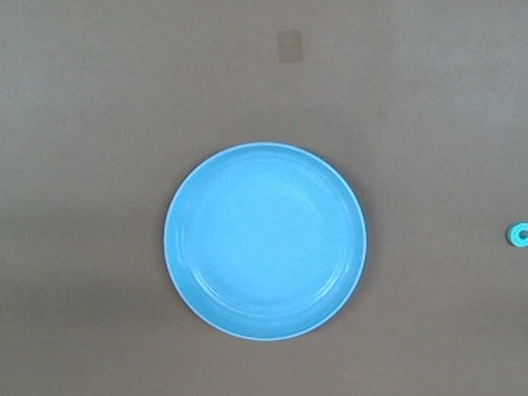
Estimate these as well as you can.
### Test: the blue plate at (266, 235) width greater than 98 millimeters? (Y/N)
Y

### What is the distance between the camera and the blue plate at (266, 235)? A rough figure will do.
55 centimeters

